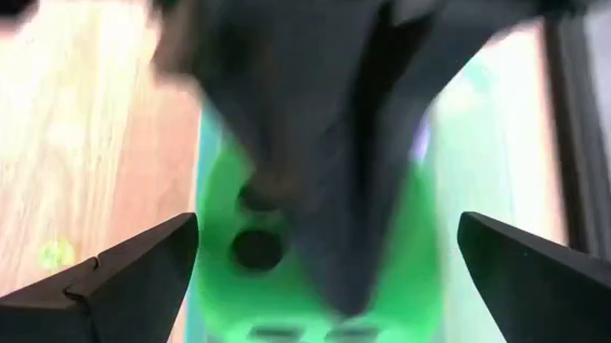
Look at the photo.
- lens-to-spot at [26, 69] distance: 9 inches.
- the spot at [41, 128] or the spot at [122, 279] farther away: The spot at [41, 128].
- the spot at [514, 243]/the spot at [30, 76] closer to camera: The spot at [514, 243].
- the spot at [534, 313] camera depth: 3 inches.
